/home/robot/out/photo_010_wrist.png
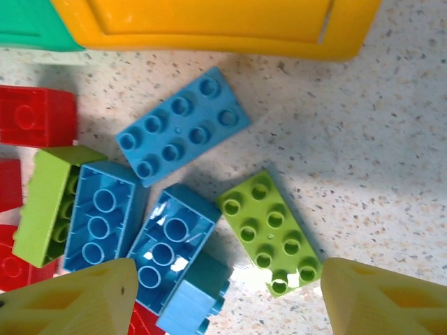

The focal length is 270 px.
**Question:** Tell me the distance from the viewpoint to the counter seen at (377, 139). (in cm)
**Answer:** 13.5 centimetres.

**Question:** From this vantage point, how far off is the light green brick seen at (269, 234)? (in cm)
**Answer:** 14.2 centimetres.

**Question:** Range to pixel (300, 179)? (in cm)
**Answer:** 14.5 centimetres.

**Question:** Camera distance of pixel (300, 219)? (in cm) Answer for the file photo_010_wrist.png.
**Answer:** 14.7 centimetres.

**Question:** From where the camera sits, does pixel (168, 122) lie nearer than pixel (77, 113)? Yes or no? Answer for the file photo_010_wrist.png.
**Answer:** Yes.

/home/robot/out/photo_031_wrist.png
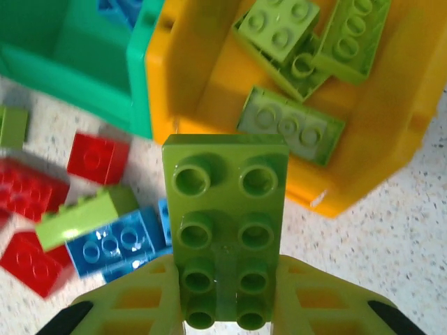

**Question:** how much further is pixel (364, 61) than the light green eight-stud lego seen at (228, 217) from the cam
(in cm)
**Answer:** 7.8 centimetres.

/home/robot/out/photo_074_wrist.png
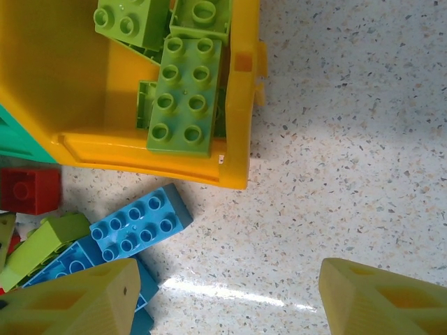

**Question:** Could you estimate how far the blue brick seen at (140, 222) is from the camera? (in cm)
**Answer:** 18.1 centimetres.

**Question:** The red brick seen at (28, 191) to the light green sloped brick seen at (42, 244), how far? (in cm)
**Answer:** 4.0 centimetres.

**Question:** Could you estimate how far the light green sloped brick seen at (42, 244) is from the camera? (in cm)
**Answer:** 18.2 centimetres.

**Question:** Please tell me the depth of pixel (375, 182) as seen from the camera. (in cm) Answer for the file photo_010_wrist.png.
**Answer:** 13.8 centimetres.

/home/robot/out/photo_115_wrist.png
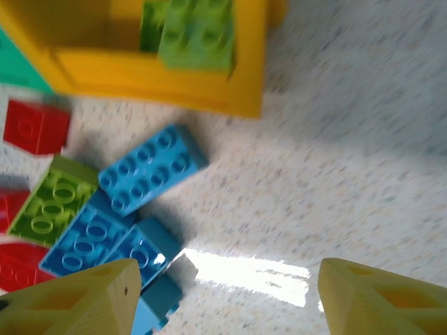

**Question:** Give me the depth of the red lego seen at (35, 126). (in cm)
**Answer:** 18.1 centimetres.

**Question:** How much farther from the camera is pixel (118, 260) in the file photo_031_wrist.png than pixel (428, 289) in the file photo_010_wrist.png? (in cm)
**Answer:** 12.7 centimetres.

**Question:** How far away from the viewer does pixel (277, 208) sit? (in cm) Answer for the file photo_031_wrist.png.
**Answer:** 7.4 centimetres.

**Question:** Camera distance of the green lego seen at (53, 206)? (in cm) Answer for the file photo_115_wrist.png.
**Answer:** 18.4 centimetres.

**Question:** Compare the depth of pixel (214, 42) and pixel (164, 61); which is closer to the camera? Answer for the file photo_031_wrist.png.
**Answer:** Pixel (164, 61).

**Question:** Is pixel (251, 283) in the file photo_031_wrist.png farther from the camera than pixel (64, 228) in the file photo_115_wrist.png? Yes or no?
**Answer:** No.

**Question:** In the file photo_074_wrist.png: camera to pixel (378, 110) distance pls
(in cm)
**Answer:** 16.3 centimetres.

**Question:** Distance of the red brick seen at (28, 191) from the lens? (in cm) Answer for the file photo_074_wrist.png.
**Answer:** 19.2 centimetres.

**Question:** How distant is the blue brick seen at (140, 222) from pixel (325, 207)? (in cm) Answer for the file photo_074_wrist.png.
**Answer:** 12.1 centimetres.

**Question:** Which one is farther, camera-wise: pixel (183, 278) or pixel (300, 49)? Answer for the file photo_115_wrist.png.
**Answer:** Pixel (183, 278).

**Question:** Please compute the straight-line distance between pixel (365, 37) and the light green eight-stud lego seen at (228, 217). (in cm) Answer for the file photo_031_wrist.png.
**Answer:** 14.6 centimetres.

